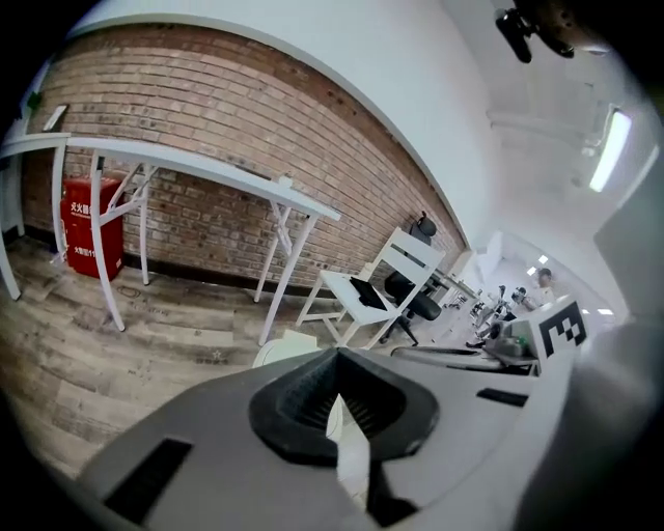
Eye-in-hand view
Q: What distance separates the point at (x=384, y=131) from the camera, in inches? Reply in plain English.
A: The point at (x=384, y=131) is at a depth of 33.3 inches.
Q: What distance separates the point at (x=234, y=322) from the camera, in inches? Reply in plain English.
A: The point at (x=234, y=322) is at a depth of 30.0 inches.
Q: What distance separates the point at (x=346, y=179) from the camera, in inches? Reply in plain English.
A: The point at (x=346, y=179) is at a depth of 37.4 inches.
